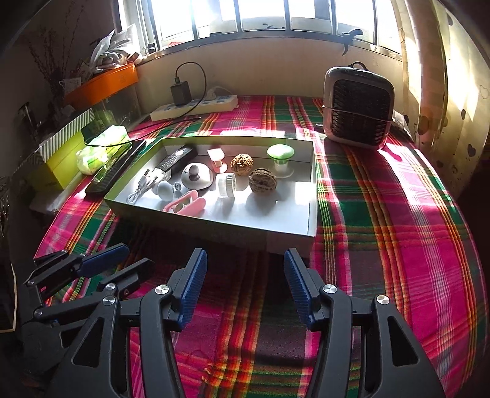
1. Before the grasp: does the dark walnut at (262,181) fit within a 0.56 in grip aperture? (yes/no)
No
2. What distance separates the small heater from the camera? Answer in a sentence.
I'd say 8.2 in.
